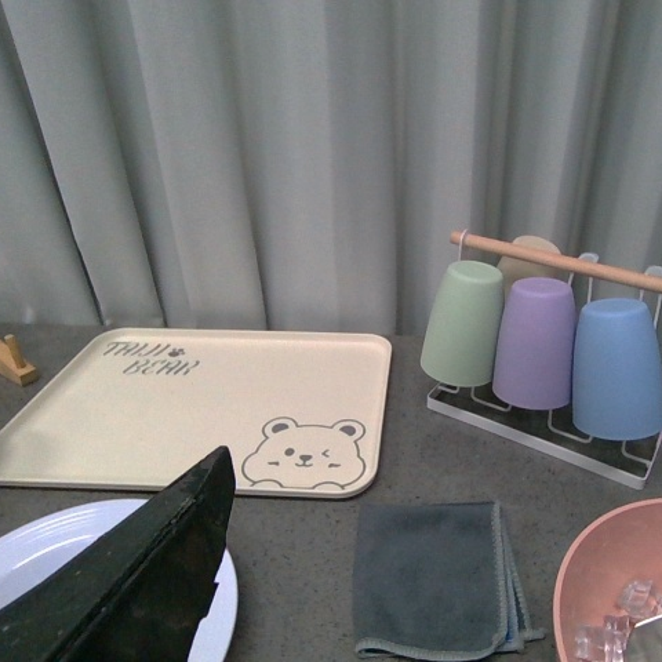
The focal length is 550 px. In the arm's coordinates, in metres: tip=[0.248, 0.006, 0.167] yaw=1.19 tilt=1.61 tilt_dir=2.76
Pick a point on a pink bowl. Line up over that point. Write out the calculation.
Pink bowl: pixel (639, 588)
Where the gripper would land: below the picture
Gap right in the picture ≈ 0.147 m
Gap up in the picture ≈ 0.170 m
Picture right, in the arm's axes = (cos(yaw), sin(yaw)) = (cos(1.19), sin(1.19)) = (0.372, 0.928)
Picture up, in the arm's axes = (-sin(yaw), cos(yaw)) = (-0.928, 0.372)
Move = gap right * picture right + gap up * picture up = 0.147 * (0.372, 0.928) + 0.170 * (-0.928, 0.372) = (-0.103, 0.200) m
Target = tip + move = (0.248, 0.006) + (-0.103, 0.200) = (0.145, 0.206) m
Distance to move = sqrt((-0.103)^2 + 0.200^2) = 0.225 m
Lined up already (within 0.02 m)? 0.225 >= 0.02, so no
